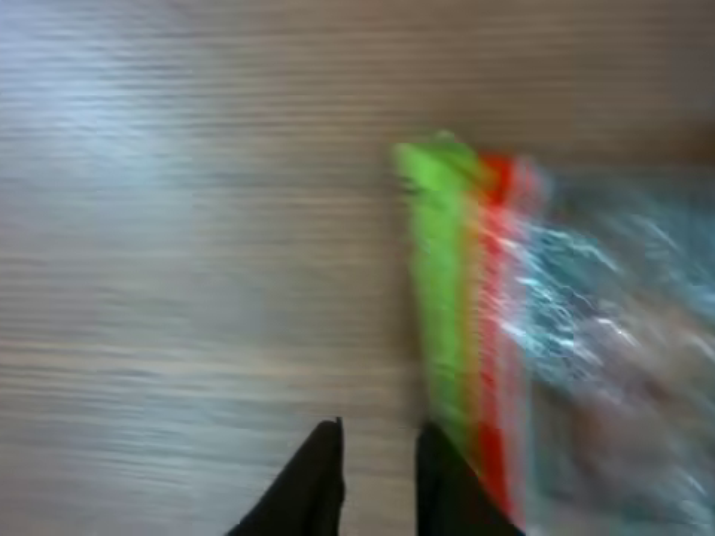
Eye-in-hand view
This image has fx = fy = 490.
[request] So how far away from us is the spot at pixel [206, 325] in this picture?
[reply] 0.12 meters.
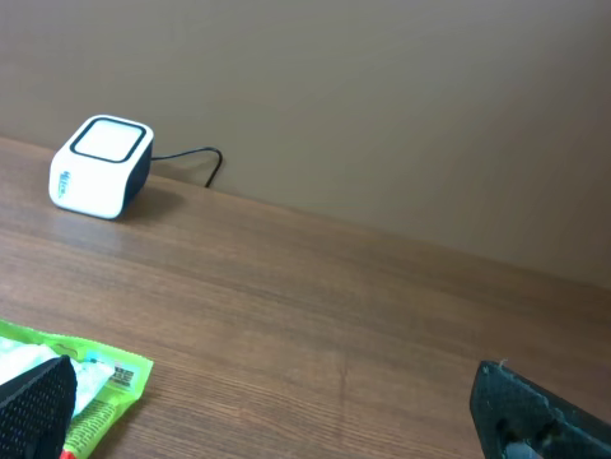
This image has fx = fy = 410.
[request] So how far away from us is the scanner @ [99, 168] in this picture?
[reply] 0.45 meters.
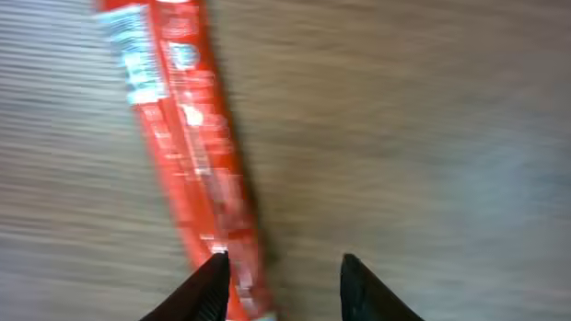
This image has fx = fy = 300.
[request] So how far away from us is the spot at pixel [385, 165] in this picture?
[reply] 0.11 meters.
